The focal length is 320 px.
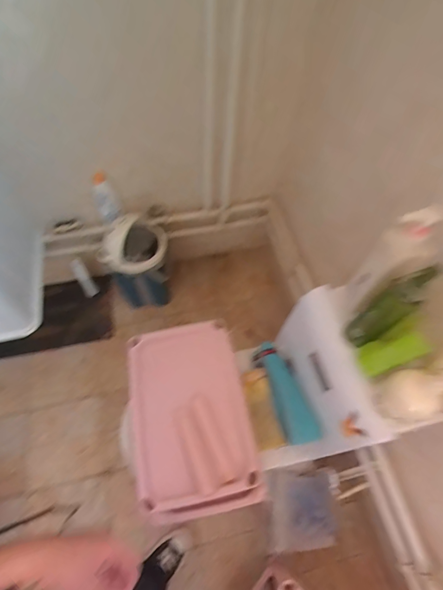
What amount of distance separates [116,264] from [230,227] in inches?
22.27

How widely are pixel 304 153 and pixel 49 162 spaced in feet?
2.748

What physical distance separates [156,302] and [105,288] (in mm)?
252

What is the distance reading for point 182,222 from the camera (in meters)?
1.340

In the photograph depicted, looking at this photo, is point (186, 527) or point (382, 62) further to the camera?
point (186, 527)

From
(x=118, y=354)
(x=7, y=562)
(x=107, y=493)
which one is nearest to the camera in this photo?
(x=7, y=562)

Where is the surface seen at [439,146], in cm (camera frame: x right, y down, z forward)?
(41.9, -28.5, 61.5)

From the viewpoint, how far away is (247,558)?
1.056m

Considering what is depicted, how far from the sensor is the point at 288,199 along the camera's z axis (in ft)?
4.270

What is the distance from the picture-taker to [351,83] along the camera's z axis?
964 mm

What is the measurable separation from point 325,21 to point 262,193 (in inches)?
22.58

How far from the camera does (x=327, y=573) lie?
105.4cm

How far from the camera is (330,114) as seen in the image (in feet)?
3.299

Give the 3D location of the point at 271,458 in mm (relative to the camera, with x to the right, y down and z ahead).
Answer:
(129, 422, 827)

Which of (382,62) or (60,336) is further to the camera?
(60,336)

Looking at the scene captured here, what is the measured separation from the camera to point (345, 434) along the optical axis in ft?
2.153

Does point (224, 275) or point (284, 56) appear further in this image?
point (224, 275)

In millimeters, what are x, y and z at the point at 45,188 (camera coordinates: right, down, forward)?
(-552, -333, 1004)

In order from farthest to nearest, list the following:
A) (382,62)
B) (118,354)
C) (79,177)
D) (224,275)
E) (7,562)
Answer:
(224,275), (118,354), (79,177), (382,62), (7,562)

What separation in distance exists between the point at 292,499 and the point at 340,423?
506 mm

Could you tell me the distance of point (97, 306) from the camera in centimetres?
156.8

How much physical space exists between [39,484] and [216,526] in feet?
2.134

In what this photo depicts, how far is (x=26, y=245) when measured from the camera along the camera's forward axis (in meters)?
1.121
